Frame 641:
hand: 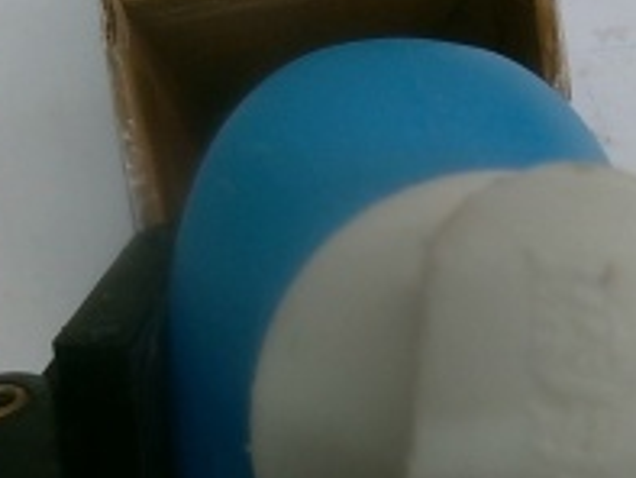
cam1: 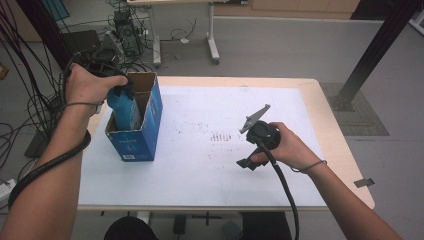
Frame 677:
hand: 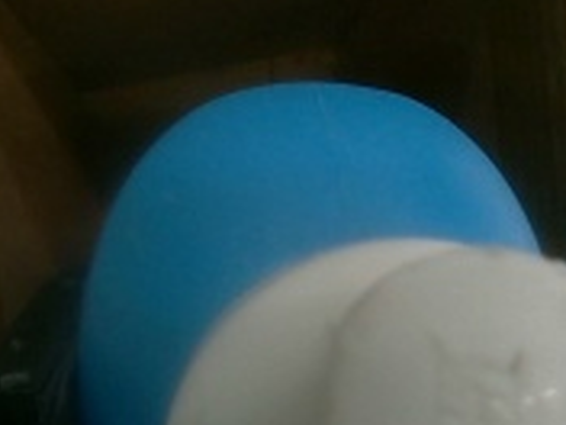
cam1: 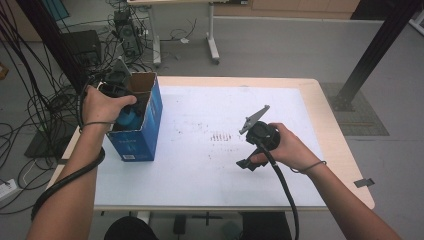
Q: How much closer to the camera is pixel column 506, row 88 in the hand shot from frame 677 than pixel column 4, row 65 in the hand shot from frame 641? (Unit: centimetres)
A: 19.9 cm
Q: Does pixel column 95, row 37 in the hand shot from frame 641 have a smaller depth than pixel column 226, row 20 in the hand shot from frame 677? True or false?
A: false
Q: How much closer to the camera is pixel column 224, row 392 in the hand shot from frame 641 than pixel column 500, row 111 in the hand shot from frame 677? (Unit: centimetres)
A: 5.2 cm
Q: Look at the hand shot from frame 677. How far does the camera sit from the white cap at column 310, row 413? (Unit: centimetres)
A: about 5.7 cm
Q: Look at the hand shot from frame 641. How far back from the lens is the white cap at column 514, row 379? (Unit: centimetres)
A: about 5.4 cm
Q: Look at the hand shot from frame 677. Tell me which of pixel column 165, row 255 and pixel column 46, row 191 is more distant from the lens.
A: pixel column 46, row 191
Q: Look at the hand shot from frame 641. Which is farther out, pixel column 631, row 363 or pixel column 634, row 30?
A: pixel column 634, row 30
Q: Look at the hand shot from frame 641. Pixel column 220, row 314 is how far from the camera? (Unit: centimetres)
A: about 7.5 cm
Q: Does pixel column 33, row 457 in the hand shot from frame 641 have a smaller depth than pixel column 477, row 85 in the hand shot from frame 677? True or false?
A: true
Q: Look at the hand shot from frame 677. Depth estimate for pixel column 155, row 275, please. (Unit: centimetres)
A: about 7.4 cm
